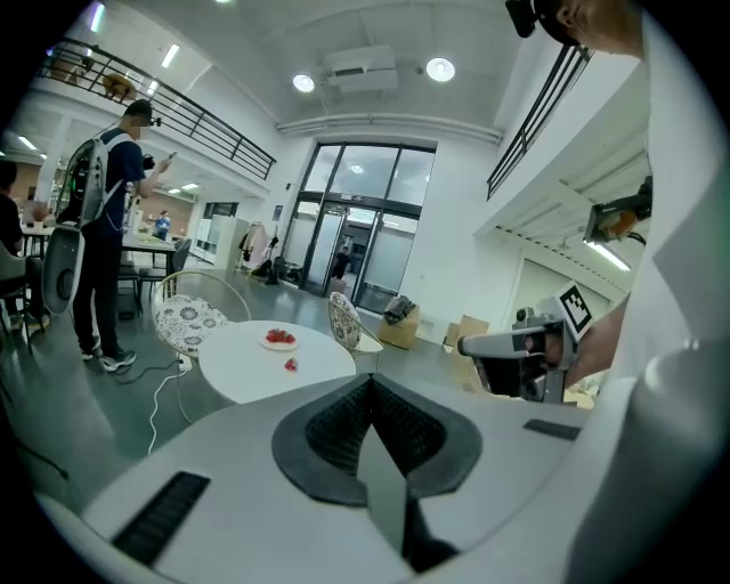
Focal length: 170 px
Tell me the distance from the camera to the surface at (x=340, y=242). around 4.18 metres
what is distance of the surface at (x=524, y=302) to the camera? around 2.87 metres
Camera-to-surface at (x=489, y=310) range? around 3.10 metres
